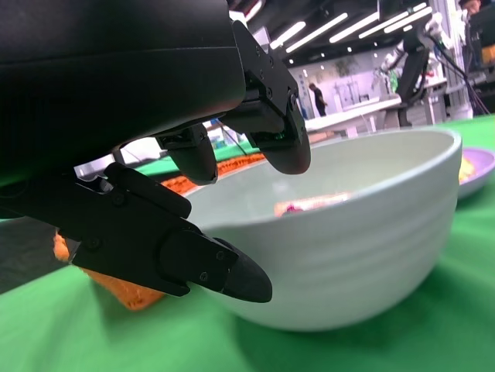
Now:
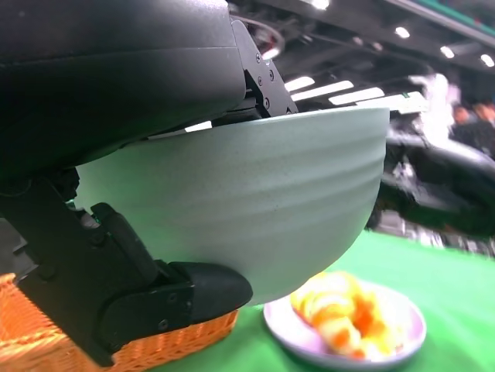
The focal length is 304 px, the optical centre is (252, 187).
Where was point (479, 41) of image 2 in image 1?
out of view
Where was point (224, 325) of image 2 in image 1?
hidden
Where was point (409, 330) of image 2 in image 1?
[479, 169]
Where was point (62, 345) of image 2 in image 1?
hidden
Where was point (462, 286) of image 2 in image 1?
out of view
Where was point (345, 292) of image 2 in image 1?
hidden
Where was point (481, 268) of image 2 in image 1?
out of view
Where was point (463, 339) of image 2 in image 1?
out of view
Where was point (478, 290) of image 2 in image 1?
out of view
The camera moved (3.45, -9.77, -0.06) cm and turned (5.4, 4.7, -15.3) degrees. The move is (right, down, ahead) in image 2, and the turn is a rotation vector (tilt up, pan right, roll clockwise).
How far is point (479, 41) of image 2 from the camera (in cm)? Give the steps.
Match in image 1: out of view, so can't triangulate
Depth ≈ 396.3 cm
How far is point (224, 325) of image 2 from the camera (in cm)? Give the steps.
Match in image 1: hidden, so can't triangulate
Depth ≈ 38.8 cm
